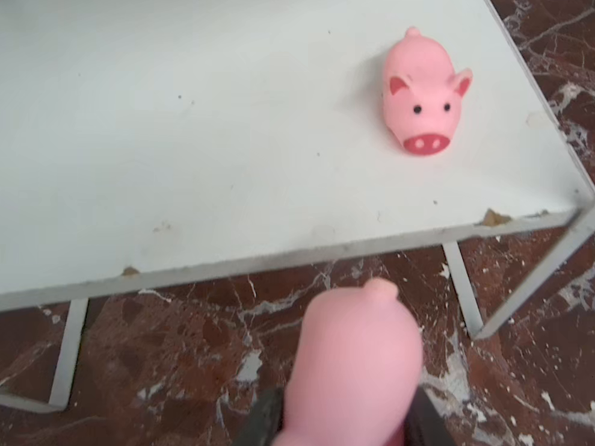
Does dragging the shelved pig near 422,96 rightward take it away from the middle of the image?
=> Yes.
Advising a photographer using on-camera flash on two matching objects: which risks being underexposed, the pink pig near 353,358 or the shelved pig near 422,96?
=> The shelved pig.
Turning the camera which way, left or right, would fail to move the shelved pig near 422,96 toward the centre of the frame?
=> Left.
